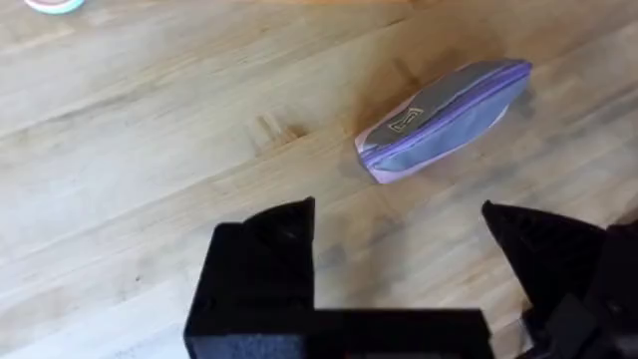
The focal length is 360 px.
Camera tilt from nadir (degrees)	10
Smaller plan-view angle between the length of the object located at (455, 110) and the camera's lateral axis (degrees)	30
